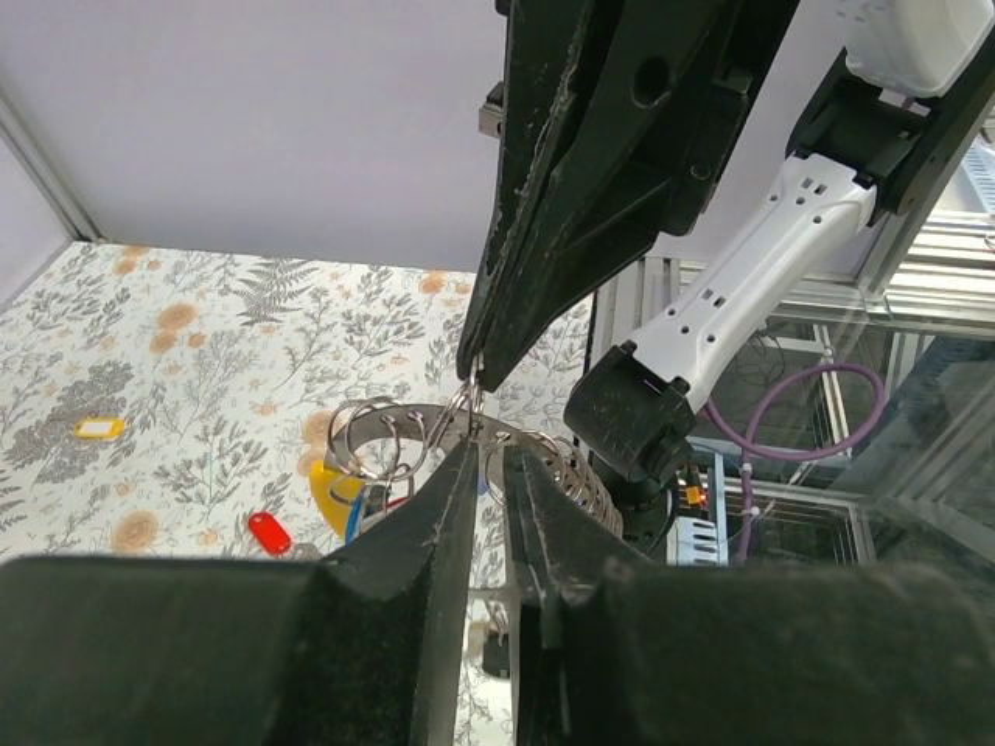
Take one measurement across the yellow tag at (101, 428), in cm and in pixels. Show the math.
True span ≈ 5.0 cm
Endpoints: (75, 428), (123, 428)
Span in the image = 123 − 75 = 48 px
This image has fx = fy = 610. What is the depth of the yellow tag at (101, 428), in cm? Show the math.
Depth = focal length × true span / span in the image = 610 × 5.0 / 48 = 63.5 cm
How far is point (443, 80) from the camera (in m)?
0.614
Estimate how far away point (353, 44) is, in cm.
60.3
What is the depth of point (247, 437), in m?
0.585
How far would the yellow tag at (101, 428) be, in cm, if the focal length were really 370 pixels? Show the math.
Depth = focal length × true span / span in the image = 370 × 5.0 / 48 = 38.5 cm
